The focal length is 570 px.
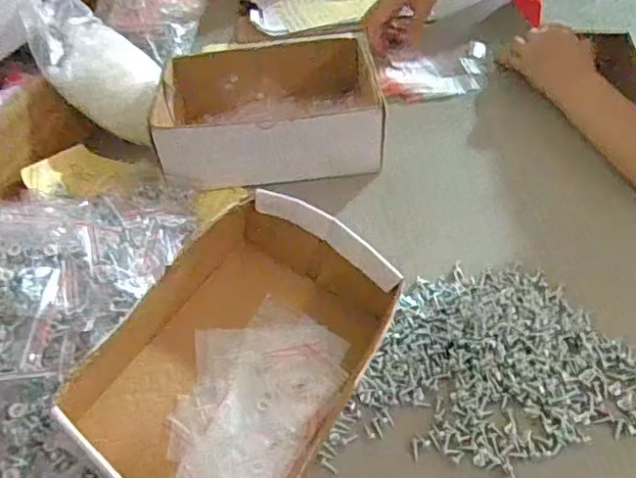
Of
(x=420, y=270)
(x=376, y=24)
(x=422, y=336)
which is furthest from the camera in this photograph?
(x=376, y=24)

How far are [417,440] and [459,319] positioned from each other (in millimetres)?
105

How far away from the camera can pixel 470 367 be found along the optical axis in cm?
46.2

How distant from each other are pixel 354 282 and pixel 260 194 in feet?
0.380

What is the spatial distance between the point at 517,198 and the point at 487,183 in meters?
0.038

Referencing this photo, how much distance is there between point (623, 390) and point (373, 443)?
0.198 meters

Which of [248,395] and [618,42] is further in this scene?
[618,42]

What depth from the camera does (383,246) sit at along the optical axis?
1.869 ft

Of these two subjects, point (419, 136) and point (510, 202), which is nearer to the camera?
point (510, 202)

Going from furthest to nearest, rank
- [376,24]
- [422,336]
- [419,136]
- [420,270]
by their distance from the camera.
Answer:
[376,24] > [419,136] > [420,270] > [422,336]

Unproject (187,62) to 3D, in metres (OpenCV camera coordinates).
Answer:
(-0.168, -0.227, 0.731)

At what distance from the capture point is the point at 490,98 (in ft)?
2.434

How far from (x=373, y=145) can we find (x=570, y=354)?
307 mm

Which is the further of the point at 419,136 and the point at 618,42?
the point at 618,42

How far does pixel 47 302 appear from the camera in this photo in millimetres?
434

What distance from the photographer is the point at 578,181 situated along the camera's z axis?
2.003 feet

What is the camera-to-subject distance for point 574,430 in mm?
421

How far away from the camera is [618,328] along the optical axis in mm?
484

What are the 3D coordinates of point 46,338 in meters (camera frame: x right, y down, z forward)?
(-0.203, 0.074, 0.426)

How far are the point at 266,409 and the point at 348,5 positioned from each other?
76.1cm

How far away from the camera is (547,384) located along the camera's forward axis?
44.4 centimetres

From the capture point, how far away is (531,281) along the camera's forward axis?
522 millimetres

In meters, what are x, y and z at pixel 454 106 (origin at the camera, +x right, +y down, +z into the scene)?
(0.178, -0.173, 0.743)
